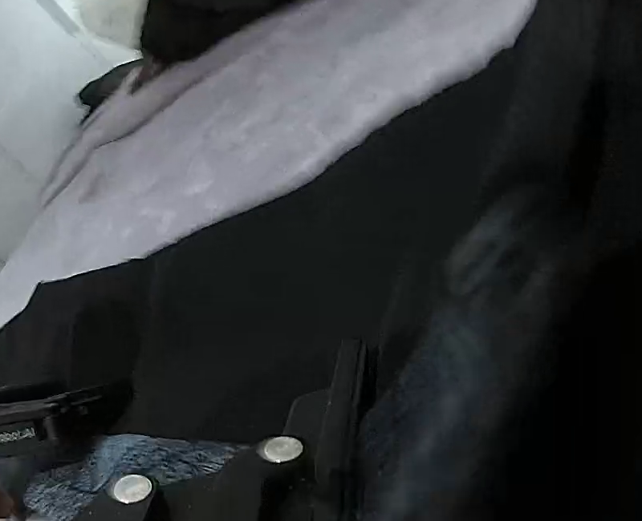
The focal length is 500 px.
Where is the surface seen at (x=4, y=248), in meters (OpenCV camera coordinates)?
(-1.250, -0.025, 1.648)

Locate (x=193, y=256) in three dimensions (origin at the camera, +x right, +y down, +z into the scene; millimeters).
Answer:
(-70, -1, 264)

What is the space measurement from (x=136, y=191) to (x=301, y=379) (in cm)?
34.7

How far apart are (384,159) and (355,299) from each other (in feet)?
0.24

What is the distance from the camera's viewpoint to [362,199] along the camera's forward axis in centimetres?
20.0

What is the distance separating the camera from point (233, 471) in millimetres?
75

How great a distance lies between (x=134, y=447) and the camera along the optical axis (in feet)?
0.60

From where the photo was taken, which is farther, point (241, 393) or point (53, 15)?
point (53, 15)

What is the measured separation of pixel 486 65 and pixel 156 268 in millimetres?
214

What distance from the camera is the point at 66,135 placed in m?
1.96

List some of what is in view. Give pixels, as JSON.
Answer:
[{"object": "pants", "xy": [605, 243]}]

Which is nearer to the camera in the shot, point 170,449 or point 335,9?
point 170,449

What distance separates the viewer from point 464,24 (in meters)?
0.24

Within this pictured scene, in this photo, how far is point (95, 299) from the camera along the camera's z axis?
32.9 centimetres

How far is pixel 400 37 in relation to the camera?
0.935 ft

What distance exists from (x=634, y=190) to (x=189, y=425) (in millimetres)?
170

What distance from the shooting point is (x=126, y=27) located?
6.731ft

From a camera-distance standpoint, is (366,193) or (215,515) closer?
(215,515)
